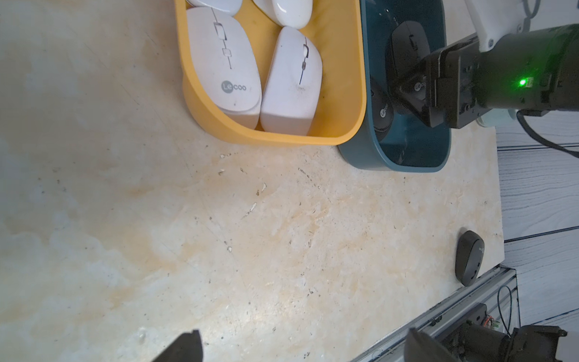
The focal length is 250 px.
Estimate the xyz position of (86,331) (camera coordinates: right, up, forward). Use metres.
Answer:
(-0.137, -0.095, 0.162)

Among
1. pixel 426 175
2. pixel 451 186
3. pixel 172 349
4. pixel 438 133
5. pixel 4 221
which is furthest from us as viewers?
pixel 451 186

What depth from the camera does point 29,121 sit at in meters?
0.160

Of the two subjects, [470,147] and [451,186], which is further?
[470,147]

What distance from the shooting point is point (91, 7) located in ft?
0.603

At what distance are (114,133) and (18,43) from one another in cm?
6.6

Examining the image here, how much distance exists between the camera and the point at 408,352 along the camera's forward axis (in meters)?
0.084

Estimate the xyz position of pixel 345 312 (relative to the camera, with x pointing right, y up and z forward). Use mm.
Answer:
(68, -151, 289)

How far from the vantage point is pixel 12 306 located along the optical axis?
5.77 inches

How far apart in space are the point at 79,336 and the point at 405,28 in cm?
40.1

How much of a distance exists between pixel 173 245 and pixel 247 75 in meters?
0.143

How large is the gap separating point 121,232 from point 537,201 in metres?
0.813

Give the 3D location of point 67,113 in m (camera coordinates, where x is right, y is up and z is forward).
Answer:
(-0.148, 0.041, 0.171)

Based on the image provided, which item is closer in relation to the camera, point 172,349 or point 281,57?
point 172,349

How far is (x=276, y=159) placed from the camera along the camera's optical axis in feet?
0.833

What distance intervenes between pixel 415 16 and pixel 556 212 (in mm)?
559

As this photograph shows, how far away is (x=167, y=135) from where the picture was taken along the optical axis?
202mm

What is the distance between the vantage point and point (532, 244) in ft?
1.886

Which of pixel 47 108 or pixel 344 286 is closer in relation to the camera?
pixel 47 108

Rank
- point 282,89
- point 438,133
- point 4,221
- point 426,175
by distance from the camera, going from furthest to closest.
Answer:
point 426,175 → point 438,133 → point 282,89 → point 4,221

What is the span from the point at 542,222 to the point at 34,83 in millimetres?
873

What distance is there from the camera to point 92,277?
167 mm

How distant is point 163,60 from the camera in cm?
20.6
